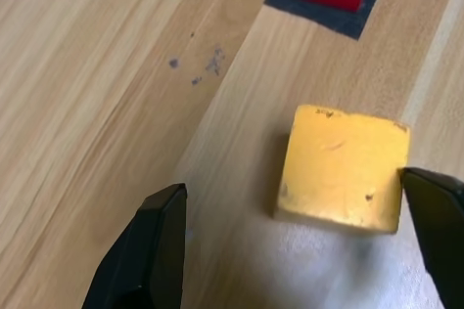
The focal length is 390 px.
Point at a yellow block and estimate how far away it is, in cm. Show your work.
Pixel: (347, 157)
Opposite edges: (286, 160), (399, 179)
Apparent size = √((399 − 286)² + (179 − 160)²) = 115 px
Physical size ≈ 3.8 cm
Depth = focal length × physical size / apparent size = 390 × 3.8 / 115 = 12.9 cm
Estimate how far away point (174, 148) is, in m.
0.172
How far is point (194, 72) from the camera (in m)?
0.180
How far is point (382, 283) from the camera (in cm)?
15.6
